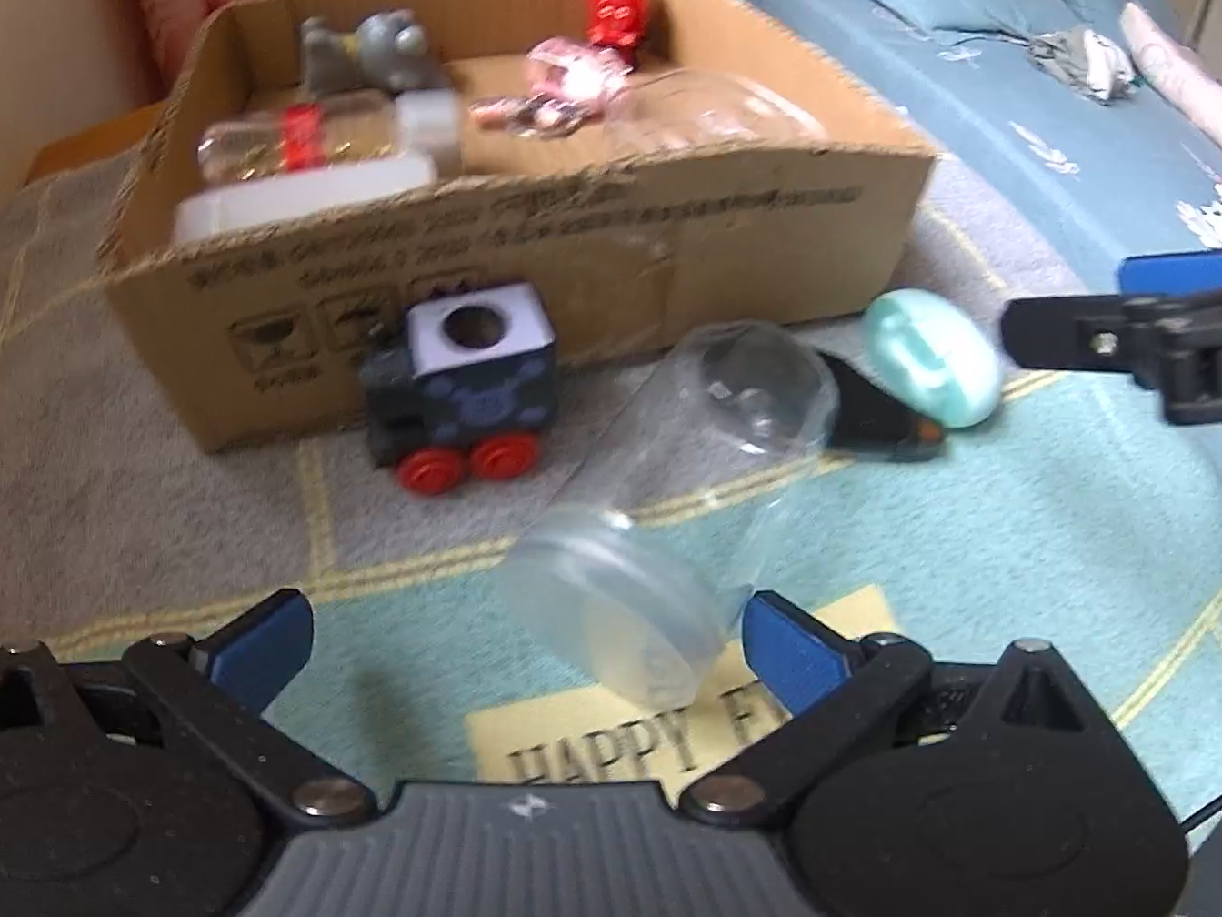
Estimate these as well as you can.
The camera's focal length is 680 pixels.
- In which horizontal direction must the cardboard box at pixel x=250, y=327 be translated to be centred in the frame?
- Right
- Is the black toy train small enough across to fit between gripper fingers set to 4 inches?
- Yes
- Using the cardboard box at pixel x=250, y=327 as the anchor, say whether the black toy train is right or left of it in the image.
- Right
